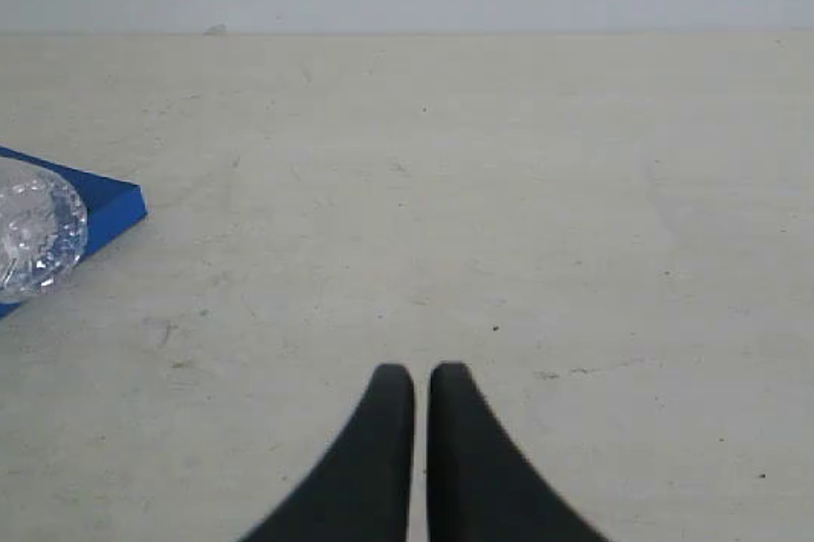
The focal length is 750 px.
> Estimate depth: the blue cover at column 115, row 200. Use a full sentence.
The distance from the camera to the blue cover is 421 millimetres.
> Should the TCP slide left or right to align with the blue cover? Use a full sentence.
The lateral correction needed for the blue cover is to the left.
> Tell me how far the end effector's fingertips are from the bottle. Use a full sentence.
Right now, the bottle is 290 millimetres from the gripper tips.
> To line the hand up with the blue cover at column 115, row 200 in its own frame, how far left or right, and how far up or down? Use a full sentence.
To line the gripper up with the blue cover at column 115, row 200 in its own frame, it should move 173 millimetres left and 68 millimetres down.
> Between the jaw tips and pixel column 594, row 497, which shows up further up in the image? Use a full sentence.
The jaw tips are further up in the image.
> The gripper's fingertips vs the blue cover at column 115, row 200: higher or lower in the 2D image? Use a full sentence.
The gripper's fingertips are lower in the 2D image.
